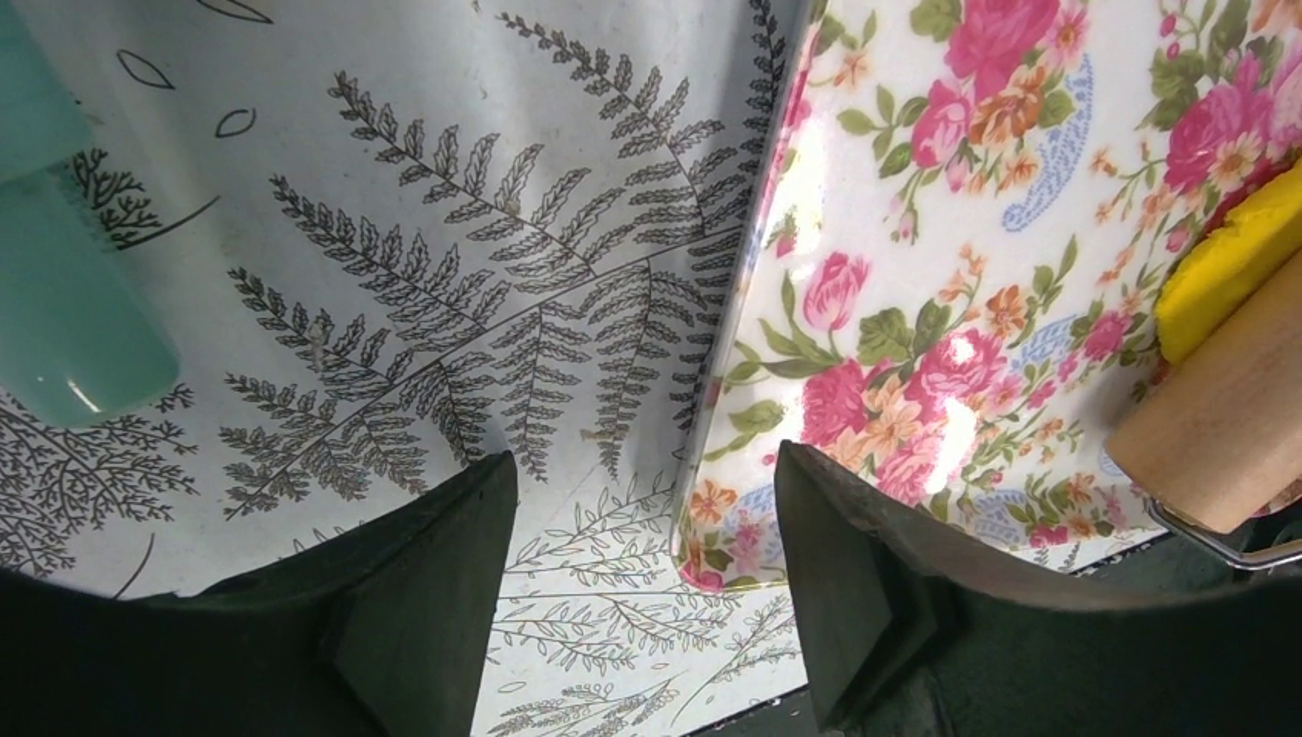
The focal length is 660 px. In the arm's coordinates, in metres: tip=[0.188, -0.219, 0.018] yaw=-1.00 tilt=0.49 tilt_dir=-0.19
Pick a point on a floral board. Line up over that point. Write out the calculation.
Floral board: pixel (1006, 172)
Spot straight below the gripper: (629, 432)
Error right in the image ≈ 0.092 m
Error up in the image ≈ 0.055 m
Image right, in the arm's axes = (cos(yaw), sin(yaw)) = (cos(-1.00), sin(-1.00)) = (0.540, -0.841)
Image up, in the arm's axes = (-sin(yaw), cos(yaw)) = (0.841, 0.540)
Move = error right × image right + error up × image up = 0.092 × (0.540, -0.841) + 0.055 × (0.841, 0.540) = (0.096, -0.048) m
New position = tip + move = (0.188, -0.219) + (0.096, -0.048) = (0.284, -0.267) m
Length of the move = √(0.096² + (-0.048)²) = 0.107 m
Lined up before the move (within 0.02 m)? 0.107 ≥ 0.02, so no
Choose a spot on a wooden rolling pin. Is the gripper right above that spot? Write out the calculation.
Wooden rolling pin: pixel (1204, 446)
Spot straight below the gripper: (629, 432)
Error right in the image ≈ 0.162 m
Error up in the image ≈ -0.020 m
Image right, in the arm's axes = (cos(yaw), sin(yaw)) = (cos(-1.00), sin(-1.00)) = (0.540, -0.841)
Image up, in the arm's axes = (-sin(yaw), cos(yaw)) = (0.841, 0.540)
Move = error right × image right + error up × image up = 0.162 × (0.540, -0.841) + (-0.020) × (0.841, 0.540) = (0.071, -0.147) m
New position = tip + move = (0.188, -0.219) + (0.071, -0.147) = (0.259, -0.366) m
Length of the move = √(0.071² + (-0.147)²) = 0.163 m
Lined up (within 0.02 m)? 0.163 ≥ 0.02, so no
